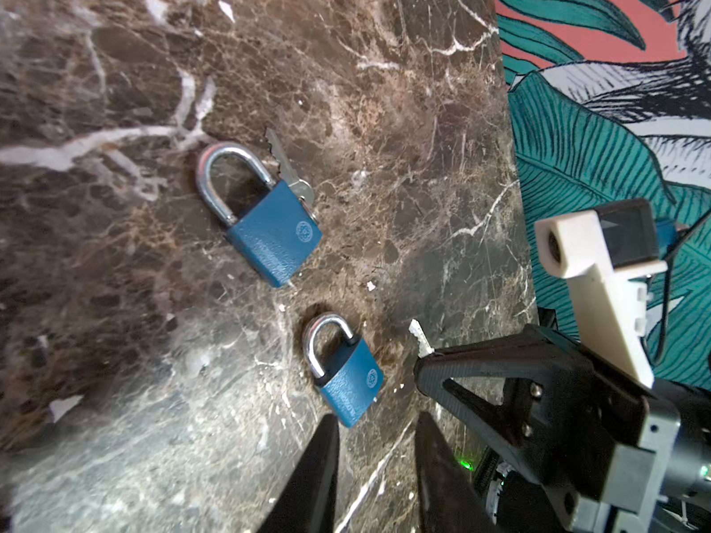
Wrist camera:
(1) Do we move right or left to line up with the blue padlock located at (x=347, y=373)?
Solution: left
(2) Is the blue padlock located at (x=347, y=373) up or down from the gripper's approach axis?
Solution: down
